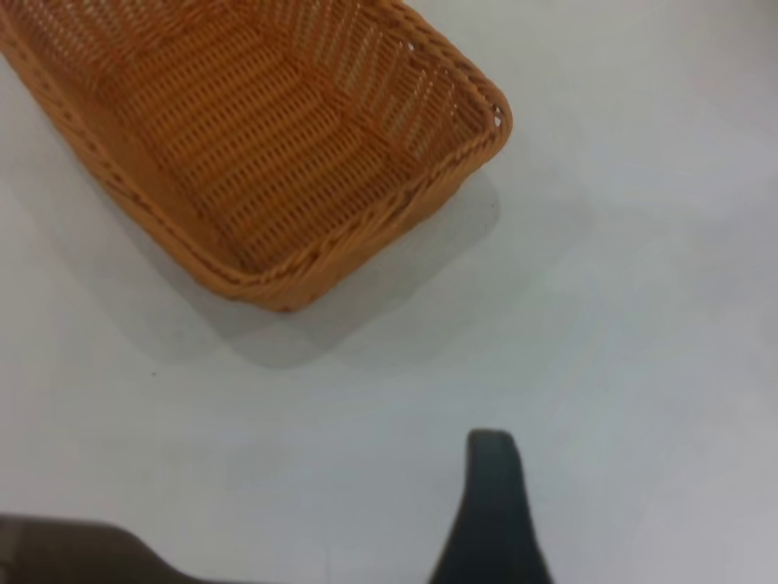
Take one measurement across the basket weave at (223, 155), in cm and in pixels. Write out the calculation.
Physical size ≈ 22.3 cm
Edges: (77, 155), (494, 155)
Size in the image = 494 - 77 = 417 px
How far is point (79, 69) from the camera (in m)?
0.506
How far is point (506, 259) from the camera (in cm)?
47.5
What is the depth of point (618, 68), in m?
0.547
